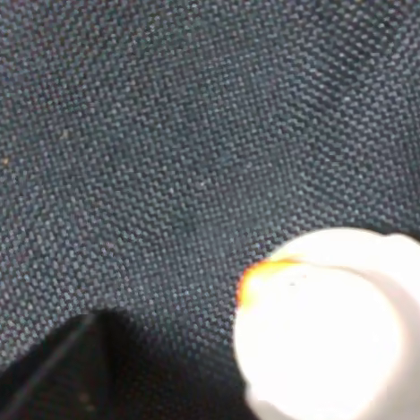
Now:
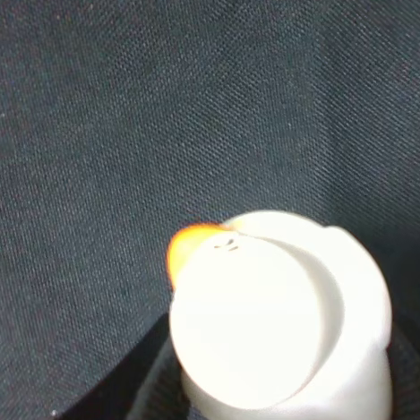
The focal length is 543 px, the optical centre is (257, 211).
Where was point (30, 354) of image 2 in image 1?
out of view
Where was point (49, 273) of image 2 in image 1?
out of view
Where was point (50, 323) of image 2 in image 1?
out of view
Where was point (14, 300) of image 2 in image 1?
out of view
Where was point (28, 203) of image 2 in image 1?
out of view
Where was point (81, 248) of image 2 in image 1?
out of view
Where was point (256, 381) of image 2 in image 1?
out of view
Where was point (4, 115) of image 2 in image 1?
out of view
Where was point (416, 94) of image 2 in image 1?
out of view
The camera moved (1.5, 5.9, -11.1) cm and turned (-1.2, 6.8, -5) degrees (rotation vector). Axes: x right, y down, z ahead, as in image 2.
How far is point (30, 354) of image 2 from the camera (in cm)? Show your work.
Match in image 1: out of view, so can't triangulate
Estimated depth: about 23.7 cm
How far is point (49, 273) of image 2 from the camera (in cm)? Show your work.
Match in image 1: out of view, so can't triangulate
Estimated depth: about 23.4 cm
